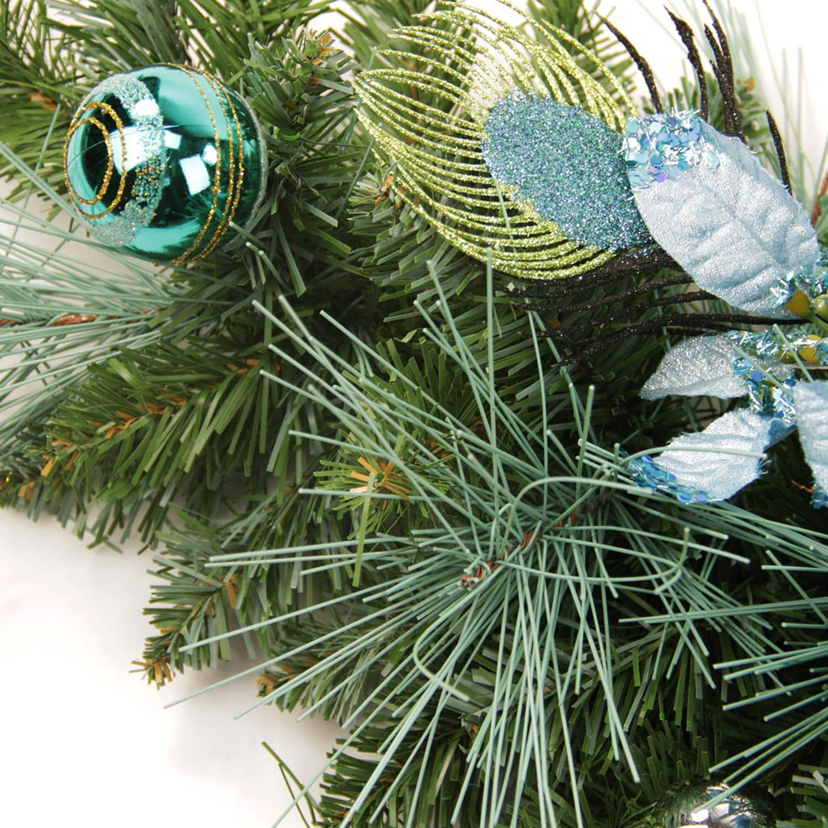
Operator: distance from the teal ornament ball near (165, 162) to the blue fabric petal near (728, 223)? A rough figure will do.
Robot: 7 inches
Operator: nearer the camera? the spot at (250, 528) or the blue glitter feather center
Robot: the blue glitter feather center
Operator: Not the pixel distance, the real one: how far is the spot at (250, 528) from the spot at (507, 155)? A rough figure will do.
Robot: 7 inches
